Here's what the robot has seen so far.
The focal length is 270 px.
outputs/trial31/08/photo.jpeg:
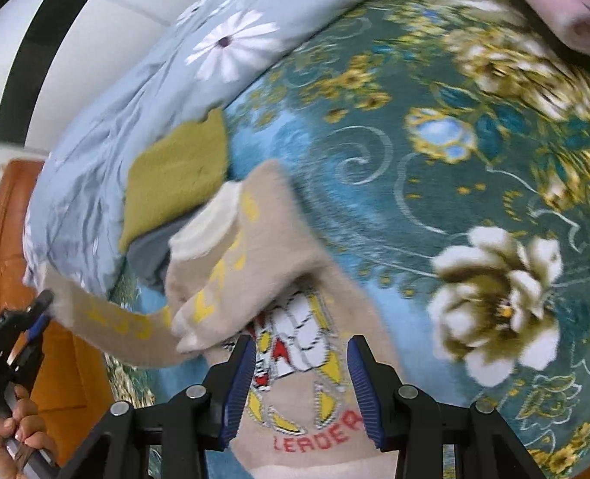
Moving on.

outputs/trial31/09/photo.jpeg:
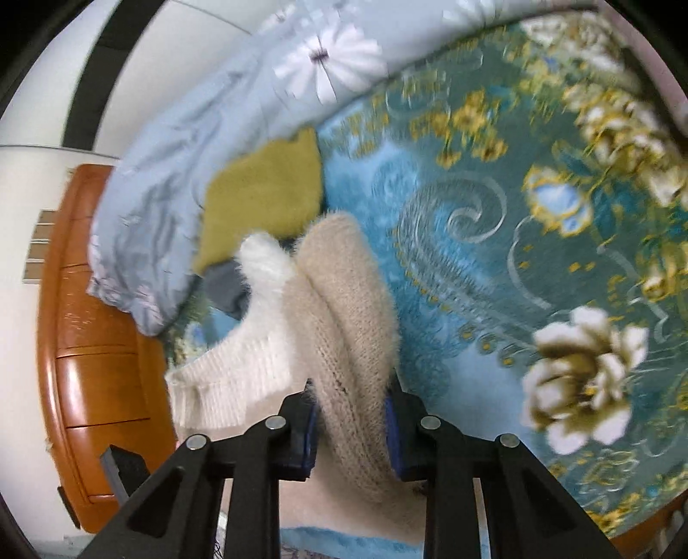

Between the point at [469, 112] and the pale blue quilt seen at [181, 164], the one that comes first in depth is the point at [469, 112].
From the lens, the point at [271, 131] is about forty-one centimetres away.
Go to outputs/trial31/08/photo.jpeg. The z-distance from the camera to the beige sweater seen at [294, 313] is thirty-one centimetres.
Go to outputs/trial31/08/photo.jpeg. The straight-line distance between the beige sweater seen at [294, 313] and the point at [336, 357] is seven centimetres.
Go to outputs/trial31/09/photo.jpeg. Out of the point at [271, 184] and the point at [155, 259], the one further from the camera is the point at [155, 259].
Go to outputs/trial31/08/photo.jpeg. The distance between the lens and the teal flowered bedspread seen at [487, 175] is twenty-one centimetres.
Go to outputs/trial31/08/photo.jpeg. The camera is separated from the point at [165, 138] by forty-eight centimetres.
